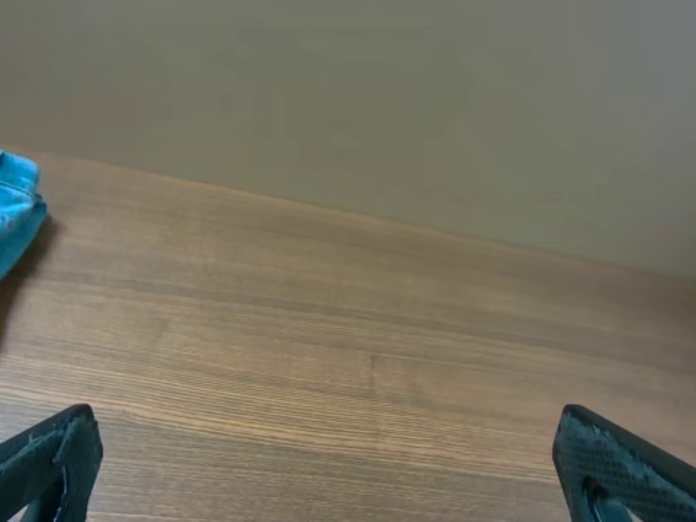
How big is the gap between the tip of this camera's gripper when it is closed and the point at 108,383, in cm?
25.7

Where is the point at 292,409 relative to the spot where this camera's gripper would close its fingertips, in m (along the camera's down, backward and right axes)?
(0.067, -0.223, -0.034)

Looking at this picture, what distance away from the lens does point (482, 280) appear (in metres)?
0.55

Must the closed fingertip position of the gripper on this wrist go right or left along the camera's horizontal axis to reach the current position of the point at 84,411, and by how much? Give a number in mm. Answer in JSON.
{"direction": "left", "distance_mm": 47}

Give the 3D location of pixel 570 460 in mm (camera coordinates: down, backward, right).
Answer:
(38, -91, 43)

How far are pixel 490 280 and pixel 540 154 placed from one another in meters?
0.18

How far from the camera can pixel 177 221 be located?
499 mm

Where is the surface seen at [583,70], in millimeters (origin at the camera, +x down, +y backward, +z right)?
(-218, -544, 269)

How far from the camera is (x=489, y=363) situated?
0.42 metres

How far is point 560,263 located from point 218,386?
506mm

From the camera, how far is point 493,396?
38.0 cm

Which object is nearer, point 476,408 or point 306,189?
point 476,408

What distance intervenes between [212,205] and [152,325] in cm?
22.5

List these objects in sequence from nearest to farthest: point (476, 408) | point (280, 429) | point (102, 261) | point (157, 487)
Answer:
point (157, 487)
point (280, 429)
point (476, 408)
point (102, 261)

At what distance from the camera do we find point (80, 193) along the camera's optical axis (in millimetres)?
500

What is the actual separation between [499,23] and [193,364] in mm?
467

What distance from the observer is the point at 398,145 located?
0.58 meters

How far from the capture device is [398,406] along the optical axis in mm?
345

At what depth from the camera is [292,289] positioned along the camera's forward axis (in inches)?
17.33

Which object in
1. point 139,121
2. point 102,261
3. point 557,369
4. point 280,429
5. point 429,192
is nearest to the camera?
point 280,429

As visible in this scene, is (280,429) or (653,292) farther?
(653,292)

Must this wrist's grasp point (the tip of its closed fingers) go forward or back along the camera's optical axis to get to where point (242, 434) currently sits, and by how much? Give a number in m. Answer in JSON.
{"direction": "forward", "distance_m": 0.196}

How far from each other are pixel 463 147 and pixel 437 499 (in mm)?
425

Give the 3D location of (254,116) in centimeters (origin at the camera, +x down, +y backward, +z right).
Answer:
(-17.1, -55.6, -11.2)

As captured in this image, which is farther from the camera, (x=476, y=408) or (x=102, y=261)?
(x=102, y=261)

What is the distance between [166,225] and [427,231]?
0.33 metres

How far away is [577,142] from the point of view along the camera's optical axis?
0.59 m
